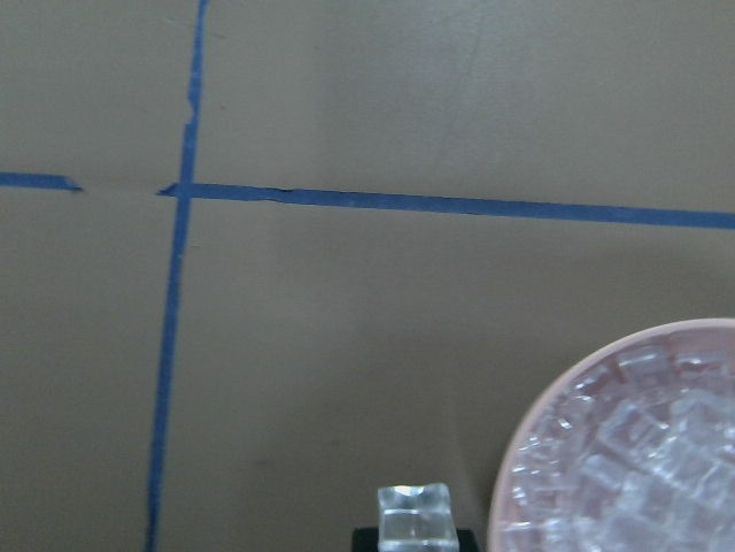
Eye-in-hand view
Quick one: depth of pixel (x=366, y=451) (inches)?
Approximately 13.0 inches.
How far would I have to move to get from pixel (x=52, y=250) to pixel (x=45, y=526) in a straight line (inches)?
Straight line: 7.2 inches.
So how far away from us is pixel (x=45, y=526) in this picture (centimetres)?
34.7 centimetres, roughly.
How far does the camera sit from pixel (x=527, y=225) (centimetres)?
About 33.2 centimetres.
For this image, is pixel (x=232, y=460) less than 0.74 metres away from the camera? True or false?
true
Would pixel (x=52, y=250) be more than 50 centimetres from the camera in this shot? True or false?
false
